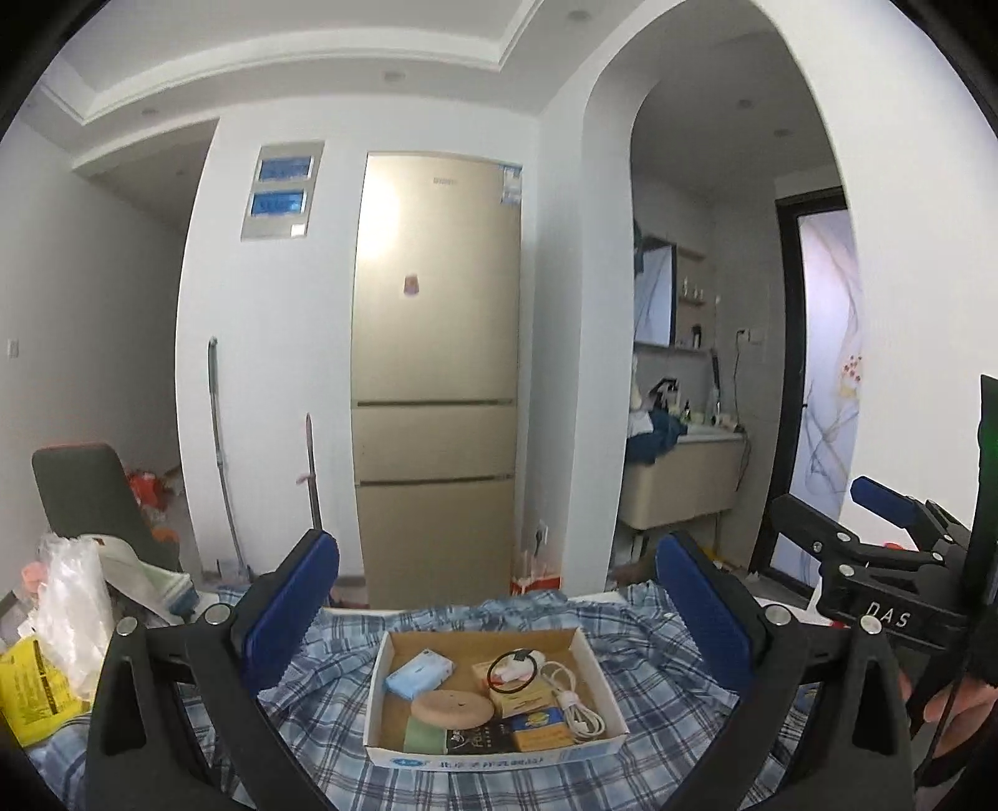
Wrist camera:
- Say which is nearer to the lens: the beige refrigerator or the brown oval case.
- The brown oval case
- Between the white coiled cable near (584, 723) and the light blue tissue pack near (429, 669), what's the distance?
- Roughly 7.1 in
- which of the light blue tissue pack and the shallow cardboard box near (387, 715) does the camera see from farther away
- The light blue tissue pack
